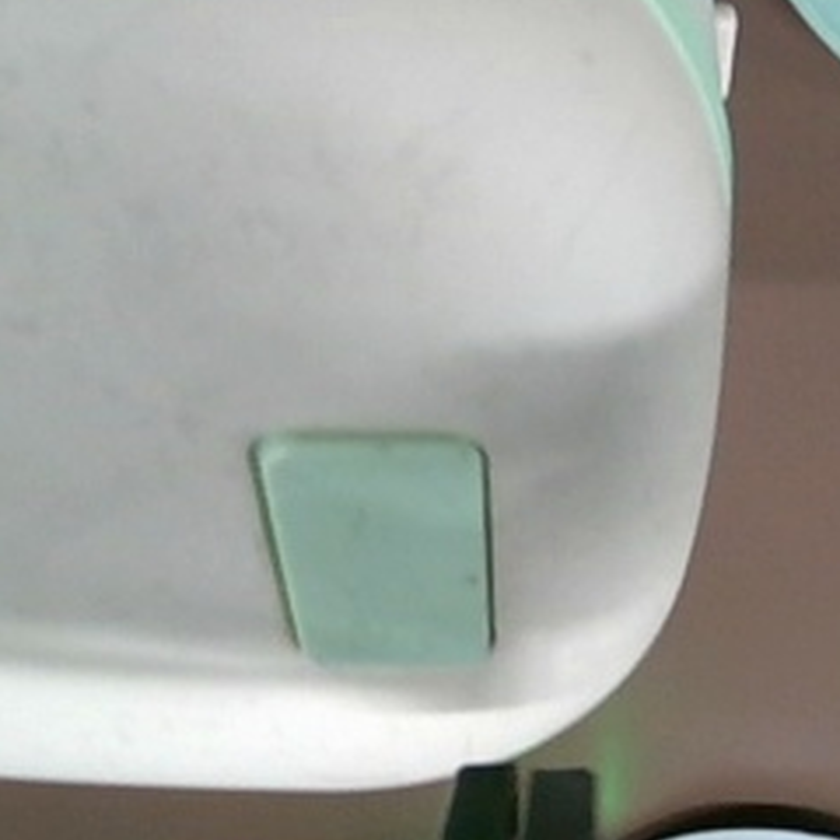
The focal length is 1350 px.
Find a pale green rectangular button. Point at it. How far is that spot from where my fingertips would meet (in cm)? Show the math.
Where the fingertips would meet: pixel (536, 805), depth: about 15.5 cm
Pale green rectangular button: pixel (376, 540), depth: about 15.6 cm
Ahead = object depth - fingertip depth = 15.6 - 15.5 = 0.1 cm
Right of the fingertips: about -1.9 cm
Down from the fingertips: about -3.0 cm
Straight-line distance = sqrt(ahead^2 + right^2 + down^2) = sqrt(0.1^2 + (-1.9)^2 + (-3.0)^2) = 3.6 cm
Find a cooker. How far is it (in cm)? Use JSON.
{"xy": [82, 166], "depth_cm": 12.2}
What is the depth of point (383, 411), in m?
0.142
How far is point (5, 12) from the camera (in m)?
0.115
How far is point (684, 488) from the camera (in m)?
0.170
